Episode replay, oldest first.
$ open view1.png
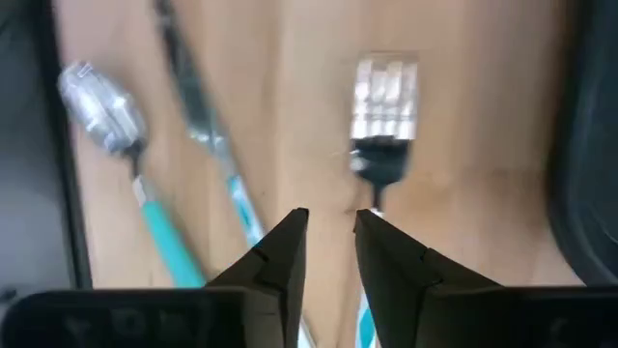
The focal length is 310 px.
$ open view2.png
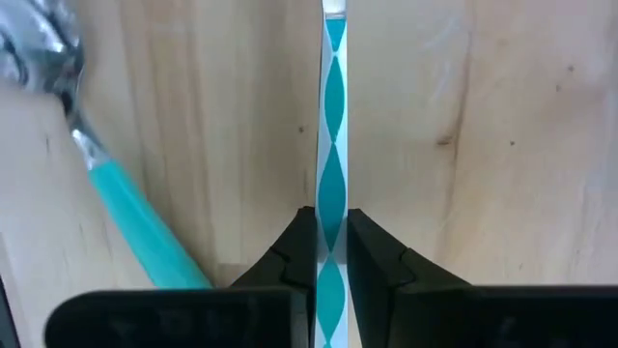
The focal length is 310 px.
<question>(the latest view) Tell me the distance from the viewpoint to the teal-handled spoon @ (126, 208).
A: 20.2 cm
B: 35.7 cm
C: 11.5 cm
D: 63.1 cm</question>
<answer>C: 11.5 cm</answer>
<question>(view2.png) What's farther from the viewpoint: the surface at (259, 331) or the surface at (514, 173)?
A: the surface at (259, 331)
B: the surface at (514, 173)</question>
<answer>B: the surface at (514, 173)</answer>
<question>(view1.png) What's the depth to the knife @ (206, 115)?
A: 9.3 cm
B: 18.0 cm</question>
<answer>B: 18.0 cm</answer>
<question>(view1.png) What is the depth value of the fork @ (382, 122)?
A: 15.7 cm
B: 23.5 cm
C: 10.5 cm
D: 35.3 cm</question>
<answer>A: 15.7 cm</answer>
